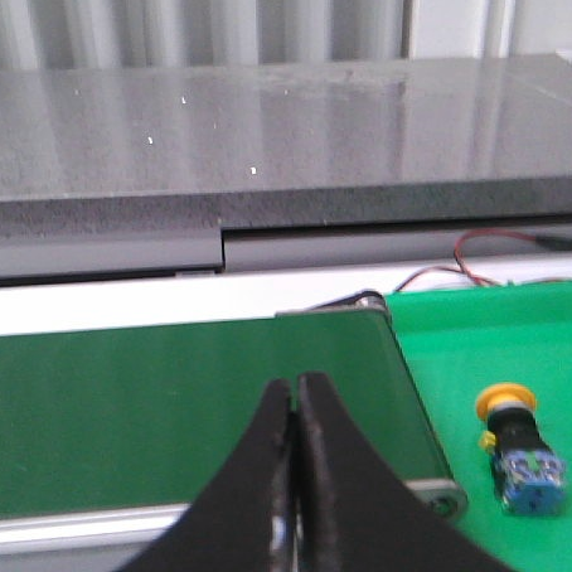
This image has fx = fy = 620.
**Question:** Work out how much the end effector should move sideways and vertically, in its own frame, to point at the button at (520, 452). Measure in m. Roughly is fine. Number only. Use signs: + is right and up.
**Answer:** 0.13, -0.17

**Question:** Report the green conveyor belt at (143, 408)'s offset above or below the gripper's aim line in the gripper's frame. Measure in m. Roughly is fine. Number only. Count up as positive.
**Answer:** -0.13

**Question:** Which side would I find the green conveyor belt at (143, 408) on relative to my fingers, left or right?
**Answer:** left

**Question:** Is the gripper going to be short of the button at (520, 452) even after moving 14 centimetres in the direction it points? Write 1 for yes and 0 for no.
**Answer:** 1

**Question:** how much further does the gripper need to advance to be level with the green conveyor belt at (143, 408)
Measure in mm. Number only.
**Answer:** 198

